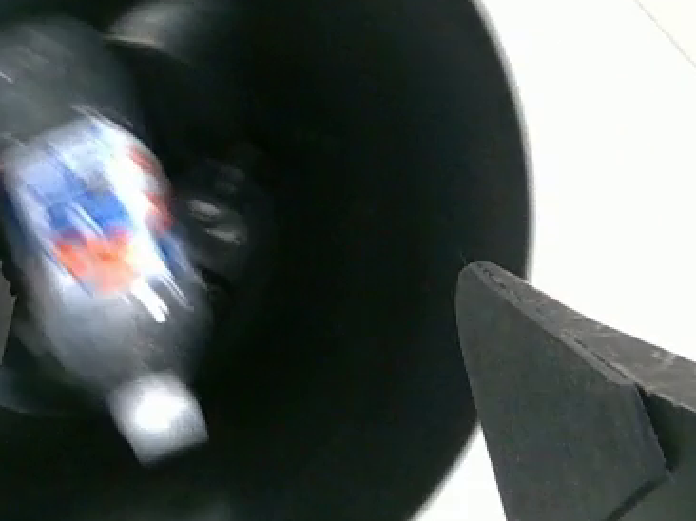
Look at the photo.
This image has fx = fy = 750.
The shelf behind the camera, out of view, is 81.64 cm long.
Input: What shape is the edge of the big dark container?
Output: Its edge is curved, like part of a circle.
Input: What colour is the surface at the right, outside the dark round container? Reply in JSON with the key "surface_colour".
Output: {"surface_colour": "white"}
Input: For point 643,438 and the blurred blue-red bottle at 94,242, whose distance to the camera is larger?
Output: the blurred blue-red bottle at 94,242
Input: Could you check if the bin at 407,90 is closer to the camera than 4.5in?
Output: no
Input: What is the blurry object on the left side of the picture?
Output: A plastic bottle
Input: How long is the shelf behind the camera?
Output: 81.64 cm
